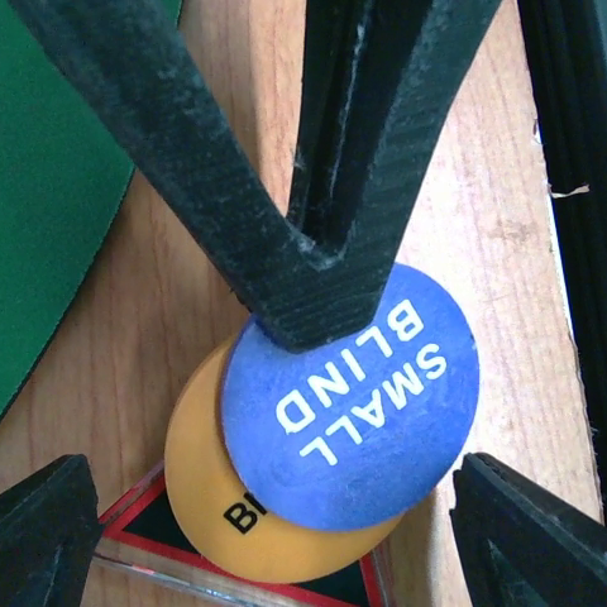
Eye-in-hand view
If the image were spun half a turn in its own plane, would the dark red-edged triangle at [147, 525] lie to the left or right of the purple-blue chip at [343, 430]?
Right.
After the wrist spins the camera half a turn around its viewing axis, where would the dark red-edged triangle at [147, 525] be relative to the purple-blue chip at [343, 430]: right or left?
Right.
